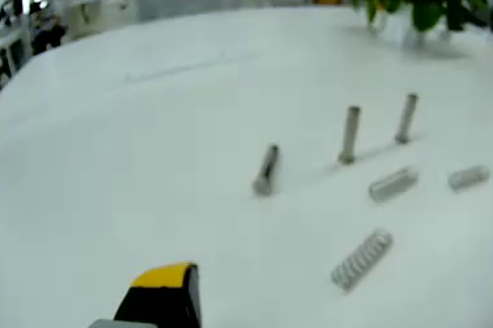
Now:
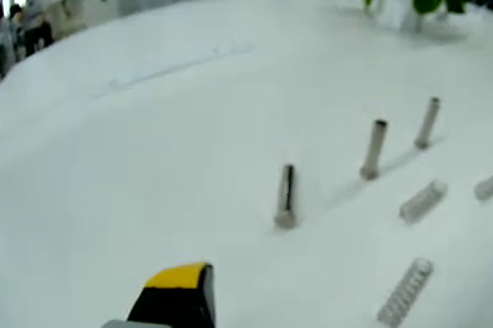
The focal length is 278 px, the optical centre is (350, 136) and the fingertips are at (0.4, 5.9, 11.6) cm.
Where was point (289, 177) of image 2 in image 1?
[272, 155]
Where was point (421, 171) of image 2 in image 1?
[397, 160]
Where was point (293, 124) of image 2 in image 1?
[284, 117]
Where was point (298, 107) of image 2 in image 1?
[291, 104]
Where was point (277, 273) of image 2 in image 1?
[249, 232]
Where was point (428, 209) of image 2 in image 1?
[398, 192]
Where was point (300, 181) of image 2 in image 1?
[282, 160]
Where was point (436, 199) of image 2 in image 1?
[407, 183]
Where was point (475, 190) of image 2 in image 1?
[448, 179]
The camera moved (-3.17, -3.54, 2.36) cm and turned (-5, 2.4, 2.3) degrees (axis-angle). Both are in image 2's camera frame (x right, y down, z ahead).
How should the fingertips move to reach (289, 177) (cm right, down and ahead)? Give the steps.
In image 1: (272, 155)
Lens distortion: small
Corrected for the turn = (272, 155) rotated by (5, -2.4, -2.3) degrees = (260, 134)
Shift in y = 134 - 177 = -43 px
Pixels from centre = 134 - 136 = -2 px
Depth = (focal length * move down - pixels from centre * move ahead) / shift = (278 * (-3.54) - (-2) * 2.36) / (-43) = (-984.12 - (-4.72)) / (-43) = -979.4 / (-43) = 22.8 cm
Right of the camera = (x - centre x) * depth / focal length = (289 - 350) * 22.8 / 278 = -5.0 cm
Down from the camera = (y - centre y) * depth / focal length = (177 - 136) * 22.8 / 278 = 3.4 cm
Offset = (right, down, depth) - fingertips = (-5.0, 3.4, 22.8) - (0.4, 5.9, 11.6) = (-5.4, -2.5, 11.2) cm
Would closing now pinch that exact spot? no
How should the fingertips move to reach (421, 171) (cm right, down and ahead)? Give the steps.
In image 1: (397, 160)
Lens distortion: small
Corrected for the turn = (397, 160) rotated by (5, -2.4, -2.3) degrees = (385, 134)
Shift in y = 134 - 171 = -37 px
Pixels from centre = 134 - 136 = -2 px
Depth = (focal length * move down - pixels from centre * move ahead) / shift = (278 * (-3.54) - (-2) * 2.36) / (-37) = (-984.12 - (-4.72)) / (-37) = -979.4 / (-37) = 26.5 cm
Right of the camera ~ 7.0 cm
Down from the camera ~ 3.5 cm
Offset = (right, down, depth) - fingertips = (7.0, 3.5, 26.5) - (0.4, 5.9, 11.6) = (6.6, -2.4, 14.9) cm
Would closing now pinch that exact spot? no
